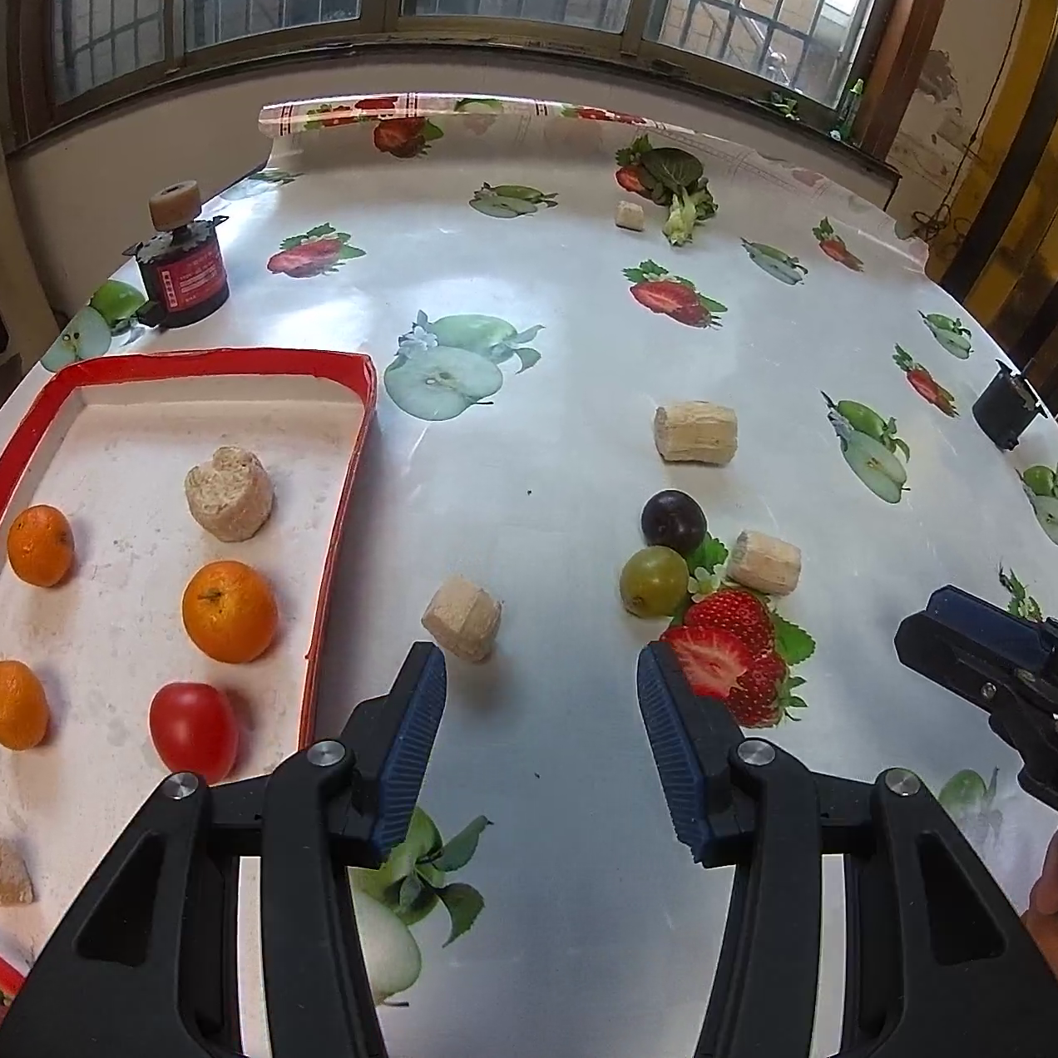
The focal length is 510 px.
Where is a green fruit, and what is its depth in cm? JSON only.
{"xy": [654, 582], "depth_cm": 18.1}
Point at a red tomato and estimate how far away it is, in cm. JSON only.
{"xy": [194, 726], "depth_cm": 12.0}
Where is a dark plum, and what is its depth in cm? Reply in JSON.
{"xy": [674, 518], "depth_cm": 19.8}
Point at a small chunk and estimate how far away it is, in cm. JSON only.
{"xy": [630, 216], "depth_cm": 39.2}
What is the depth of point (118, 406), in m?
0.209
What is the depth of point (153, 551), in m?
0.171
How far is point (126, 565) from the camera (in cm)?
16.5
